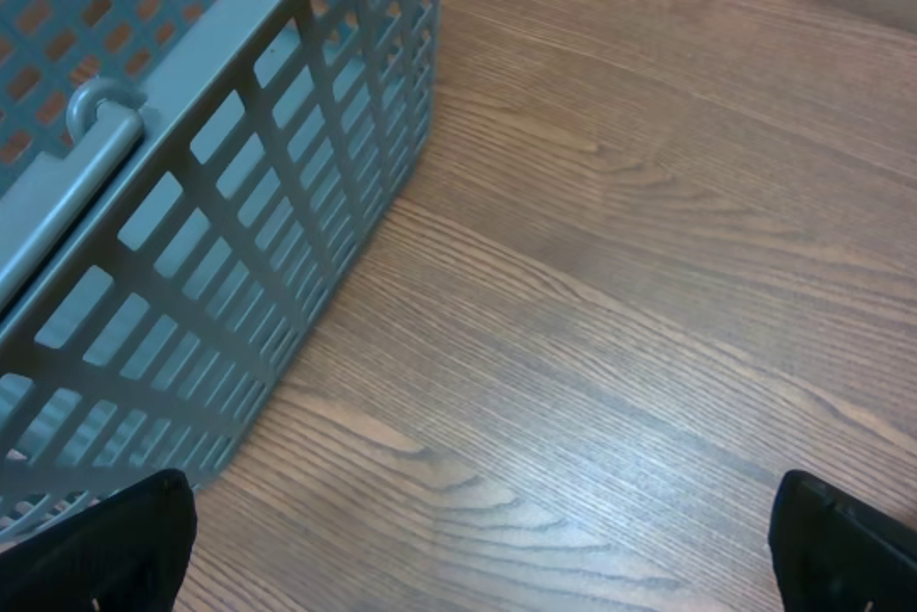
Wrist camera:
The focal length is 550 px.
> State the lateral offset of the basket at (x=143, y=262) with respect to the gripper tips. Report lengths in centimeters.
left: 10.6
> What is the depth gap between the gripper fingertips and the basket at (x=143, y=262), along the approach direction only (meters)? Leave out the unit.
0.094
